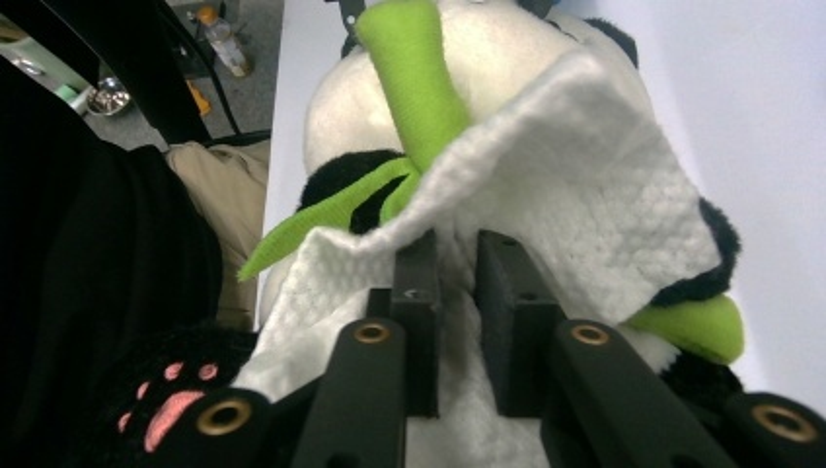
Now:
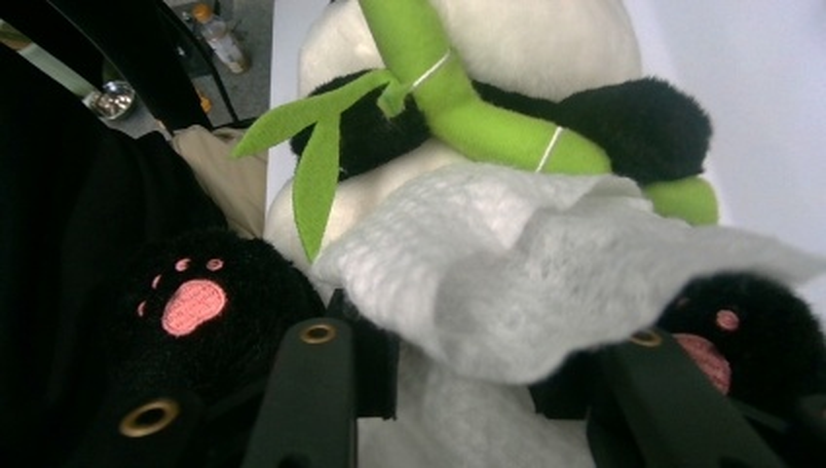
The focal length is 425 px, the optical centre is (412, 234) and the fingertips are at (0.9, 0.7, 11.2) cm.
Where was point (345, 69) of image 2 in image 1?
[358, 138]
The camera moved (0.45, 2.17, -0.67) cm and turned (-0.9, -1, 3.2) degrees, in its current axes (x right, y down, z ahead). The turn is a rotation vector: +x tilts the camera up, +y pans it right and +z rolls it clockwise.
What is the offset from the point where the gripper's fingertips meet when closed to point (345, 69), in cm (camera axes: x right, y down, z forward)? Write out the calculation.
Match in image 1: (358, 138)
Lens distortion: small
Corrected for the turn = (358, 138) rotated by (0.9, 1, -3.2) degrees = (360, 134)
Parallax in y = 134 - 69 = 65 px
Pixels from centre = 134 - 234 = -100 px
Depth = (focal length · move down - pixels from centre · move ahead) / parallax = (425 · 2.17 - (-100) · (-0.67)) / 65 = (922.25 - 67) / 65 = 855.25 / 65 = 13.2 cm
Right of the camera = (x - centre x) · depth / focal length = (345 - 412) · 13.2 / 425 = -2.1 cm
Down from the camera = (y - centre y) · depth / focal length = (69 - 234) · 13.2 / 425 = -5.1 cm
From the fingertips = (right, down, depth) - fingertips = (-2.1, -5.1, 13.2) - (0.9, 0.7, 11.2) = (-3.0, -5.8, 2.0) cm
Between the fingers? no
